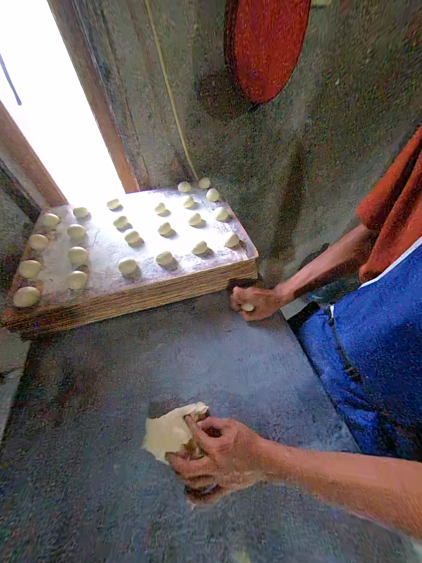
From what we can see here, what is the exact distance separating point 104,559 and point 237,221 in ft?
2.228

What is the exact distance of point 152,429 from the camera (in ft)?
1.179

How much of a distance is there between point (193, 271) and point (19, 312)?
39.3cm

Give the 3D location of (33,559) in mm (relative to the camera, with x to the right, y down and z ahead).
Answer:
(-243, 380, 266)

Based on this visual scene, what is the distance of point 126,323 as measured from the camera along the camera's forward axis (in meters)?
0.501

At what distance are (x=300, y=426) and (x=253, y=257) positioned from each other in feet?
1.162

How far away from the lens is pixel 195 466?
1.007 ft

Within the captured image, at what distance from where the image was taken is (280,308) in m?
0.468

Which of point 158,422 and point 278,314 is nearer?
point 158,422

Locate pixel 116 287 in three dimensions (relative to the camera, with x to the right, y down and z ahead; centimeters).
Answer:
(-22.0, 1.3, 45.6)

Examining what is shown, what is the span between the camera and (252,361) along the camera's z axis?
17.32 inches

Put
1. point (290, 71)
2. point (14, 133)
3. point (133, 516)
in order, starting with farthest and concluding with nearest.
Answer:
point (14, 133) > point (133, 516) > point (290, 71)

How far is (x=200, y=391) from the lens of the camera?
1.320 feet

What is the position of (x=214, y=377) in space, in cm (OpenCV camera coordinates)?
(0.7, 20.8, 42.1)

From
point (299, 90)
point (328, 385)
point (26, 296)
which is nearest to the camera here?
point (299, 90)

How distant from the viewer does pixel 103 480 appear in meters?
0.320

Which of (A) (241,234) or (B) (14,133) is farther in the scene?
(B) (14,133)

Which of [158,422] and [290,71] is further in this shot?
[158,422]

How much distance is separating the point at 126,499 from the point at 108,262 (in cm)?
46.7

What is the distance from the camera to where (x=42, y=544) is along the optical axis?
0.276 metres

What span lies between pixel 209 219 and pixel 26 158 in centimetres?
65.6

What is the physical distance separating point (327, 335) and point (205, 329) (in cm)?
27.3

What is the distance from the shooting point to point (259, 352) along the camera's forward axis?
1.466ft
